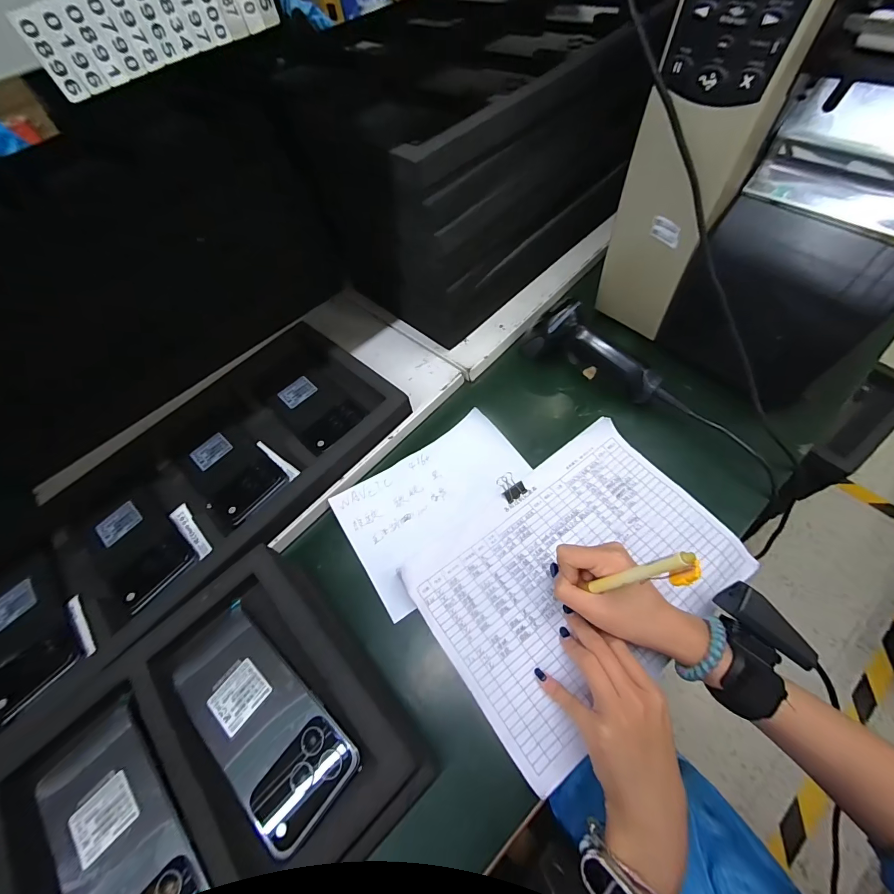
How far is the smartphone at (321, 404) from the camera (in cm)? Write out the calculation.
Edges: (285, 368), (346, 434)
Real size across the view ~ 10.9 cm
Size in pixels = sqrt((346 - 285)**2 + (434 - 368)**2) = 90 px
Focal length ~ 380 px
Distance from the camera = focal length * real size / size in pixels = 380 * 10.9 / 90 = 46.0 cm
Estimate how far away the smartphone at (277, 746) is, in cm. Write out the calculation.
Edges: (185, 642), (322, 816)
Real size across the view ~ 16.9 cm
Size in pixels = sqrt((322 - 185)**2 + (816 - 642)**2) = 221 px
Distance from the camera = focal length * real size / size in pixels = 380 * 16.9 / 221 = 29.1 cm
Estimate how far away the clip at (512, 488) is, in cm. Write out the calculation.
Edges: (502, 475), (519, 499)
Real size across the view ~ 3.2 cm
Size in pixels = sqrt((519 - 502)**2 + (499 - 475)**2) = 29 px
Distance from the camera = focal length * real size / size in pixels = 380 * 3.2 / 29 = 41.9 cm
